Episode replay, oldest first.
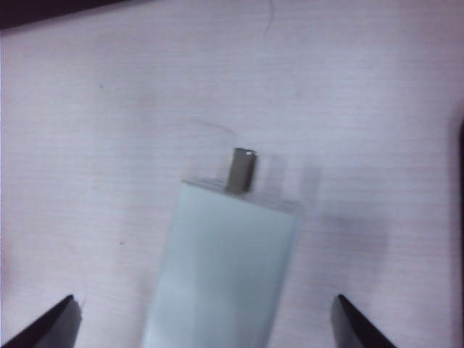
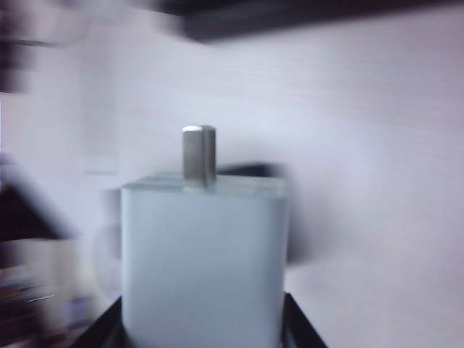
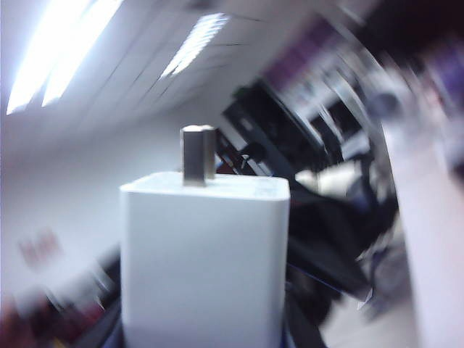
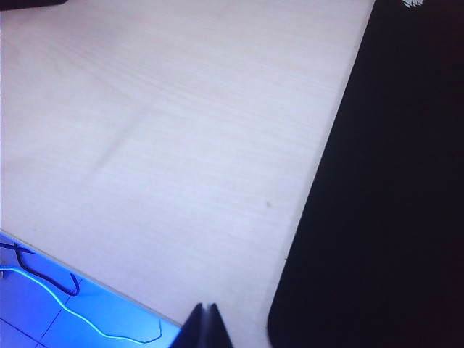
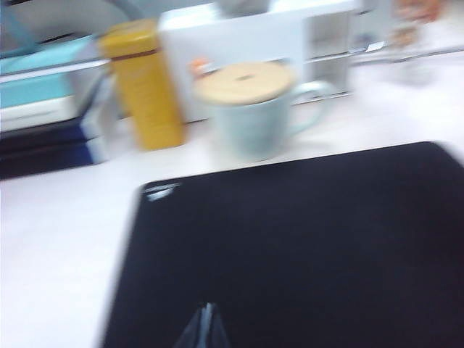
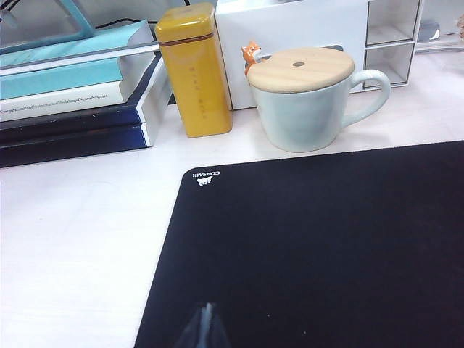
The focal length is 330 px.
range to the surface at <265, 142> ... 371 millimeters.
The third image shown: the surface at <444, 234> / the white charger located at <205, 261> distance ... 878 millimeters.
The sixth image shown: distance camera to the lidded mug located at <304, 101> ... 291 millimeters.
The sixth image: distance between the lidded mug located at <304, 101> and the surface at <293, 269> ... 145 millimeters.
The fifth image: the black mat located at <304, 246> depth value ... 250 millimeters.
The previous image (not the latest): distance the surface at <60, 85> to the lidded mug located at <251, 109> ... 228 millimeters.
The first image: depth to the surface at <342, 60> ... 135 millimeters.
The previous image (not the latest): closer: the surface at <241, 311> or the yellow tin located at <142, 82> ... The surface at <241, 311>.
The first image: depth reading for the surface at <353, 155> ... 134 millimeters.
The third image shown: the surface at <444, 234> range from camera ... 792 millimeters.
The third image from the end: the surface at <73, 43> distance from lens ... 234 millimeters.
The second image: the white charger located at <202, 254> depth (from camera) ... 82 millimeters.
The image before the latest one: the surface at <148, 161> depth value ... 386 millimeters.
